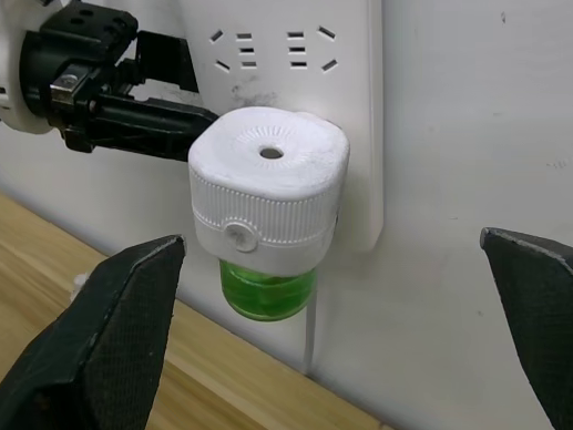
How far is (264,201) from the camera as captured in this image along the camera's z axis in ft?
0.44

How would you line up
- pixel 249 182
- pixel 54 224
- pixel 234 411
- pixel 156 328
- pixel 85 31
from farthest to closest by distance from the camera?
1. pixel 54 224
2. pixel 234 411
3. pixel 85 31
4. pixel 249 182
5. pixel 156 328

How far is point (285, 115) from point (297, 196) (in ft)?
0.16

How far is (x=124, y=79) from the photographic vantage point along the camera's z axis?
0.21 m

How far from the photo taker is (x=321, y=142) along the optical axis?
15.7cm

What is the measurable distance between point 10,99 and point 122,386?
15.9cm

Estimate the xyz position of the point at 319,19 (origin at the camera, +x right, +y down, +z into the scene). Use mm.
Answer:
(12, -73, 158)

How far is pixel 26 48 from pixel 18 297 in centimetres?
38.0

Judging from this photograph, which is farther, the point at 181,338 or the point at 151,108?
the point at 181,338

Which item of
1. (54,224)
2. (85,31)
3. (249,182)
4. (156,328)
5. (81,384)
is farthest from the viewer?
(54,224)

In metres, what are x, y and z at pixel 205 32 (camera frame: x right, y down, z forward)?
(-0.035, -0.078, 0.184)

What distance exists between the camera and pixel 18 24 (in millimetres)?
170

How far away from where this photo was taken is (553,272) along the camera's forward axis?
0.07 metres

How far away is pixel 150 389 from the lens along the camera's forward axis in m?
0.09

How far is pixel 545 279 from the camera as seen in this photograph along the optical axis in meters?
0.08

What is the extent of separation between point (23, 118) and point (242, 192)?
0.12 m

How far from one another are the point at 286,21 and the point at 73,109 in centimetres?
9.4

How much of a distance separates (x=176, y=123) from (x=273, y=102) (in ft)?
0.14

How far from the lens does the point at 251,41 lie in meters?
0.17

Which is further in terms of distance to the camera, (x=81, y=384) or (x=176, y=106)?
(x=176, y=106)

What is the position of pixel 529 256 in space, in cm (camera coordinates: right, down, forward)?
(4.8, 0.8, 8.4)

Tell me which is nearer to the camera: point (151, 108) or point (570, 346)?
point (570, 346)

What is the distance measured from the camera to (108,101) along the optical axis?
183 millimetres
